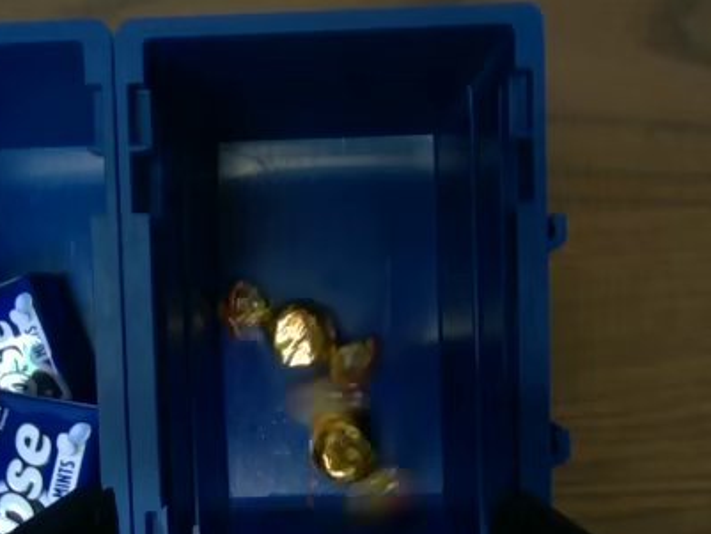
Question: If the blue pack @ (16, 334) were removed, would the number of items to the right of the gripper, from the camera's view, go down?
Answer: No

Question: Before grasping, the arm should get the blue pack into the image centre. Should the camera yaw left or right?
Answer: Left

